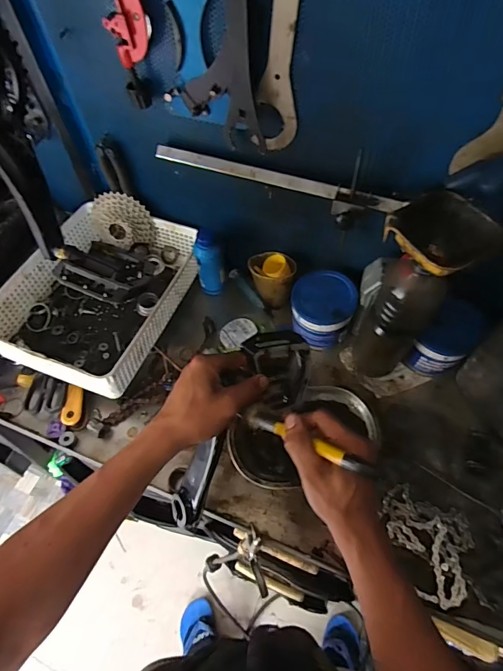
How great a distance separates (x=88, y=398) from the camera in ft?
2.244

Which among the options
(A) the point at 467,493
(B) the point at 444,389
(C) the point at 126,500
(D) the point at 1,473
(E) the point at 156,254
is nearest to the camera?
(C) the point at 126,500

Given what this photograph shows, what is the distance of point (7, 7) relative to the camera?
0.533m

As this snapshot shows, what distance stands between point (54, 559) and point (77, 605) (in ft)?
3.623

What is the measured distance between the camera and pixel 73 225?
2.535 feet

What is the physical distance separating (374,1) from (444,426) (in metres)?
0.552

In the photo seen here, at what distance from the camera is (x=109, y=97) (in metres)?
0.607

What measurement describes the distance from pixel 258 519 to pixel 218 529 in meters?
0.257

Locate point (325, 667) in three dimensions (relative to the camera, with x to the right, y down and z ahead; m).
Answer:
(0.085, 0.381, 0.474)

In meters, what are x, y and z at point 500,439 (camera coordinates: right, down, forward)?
(0.372, 0.154, 0.616)

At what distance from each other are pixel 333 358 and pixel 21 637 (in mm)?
535

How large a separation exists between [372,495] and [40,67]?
2.323ft

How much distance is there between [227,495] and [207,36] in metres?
0.585

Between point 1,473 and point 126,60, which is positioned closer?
point 126,60

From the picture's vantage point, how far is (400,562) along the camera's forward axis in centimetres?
54.3

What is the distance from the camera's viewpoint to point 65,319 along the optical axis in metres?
0.710

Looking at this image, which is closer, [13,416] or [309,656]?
[309,656]

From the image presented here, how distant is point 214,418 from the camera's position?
414mm

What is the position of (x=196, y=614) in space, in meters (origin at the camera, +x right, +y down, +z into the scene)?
(-0.161, 0.818, 1.210)

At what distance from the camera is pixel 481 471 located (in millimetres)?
603

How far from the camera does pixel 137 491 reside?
0.395m

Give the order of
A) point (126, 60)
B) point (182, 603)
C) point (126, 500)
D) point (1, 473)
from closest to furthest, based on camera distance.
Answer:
1. point (126, 500)
2. point (126, 60)
3. point (182, 603)
4. point (1, 473)
